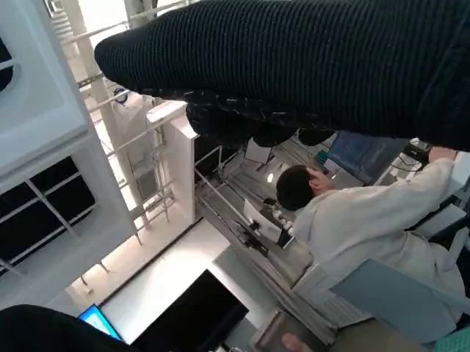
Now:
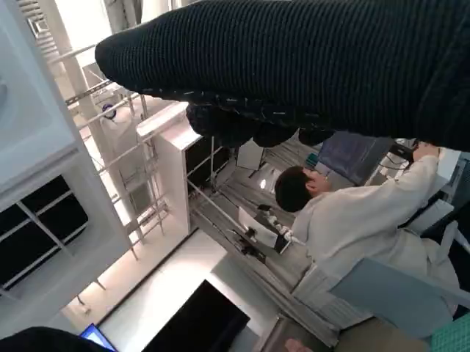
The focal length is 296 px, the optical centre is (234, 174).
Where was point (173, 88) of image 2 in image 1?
on the gripper
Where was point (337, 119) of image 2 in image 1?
on the gripper
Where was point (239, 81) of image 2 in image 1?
on the gripper
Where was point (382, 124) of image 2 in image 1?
on the gripper
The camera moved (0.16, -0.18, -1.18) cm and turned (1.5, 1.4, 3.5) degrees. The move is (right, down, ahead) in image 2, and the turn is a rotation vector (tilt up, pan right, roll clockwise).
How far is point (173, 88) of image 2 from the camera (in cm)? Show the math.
Match in image 1: it moves with the camera, so can't triangulate
Estimated depth: about 7.8 cm
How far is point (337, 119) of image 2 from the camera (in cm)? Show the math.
Match in image 1: it moves with the camera, so can't triangulate
Estimated depth: about 6.3 cm
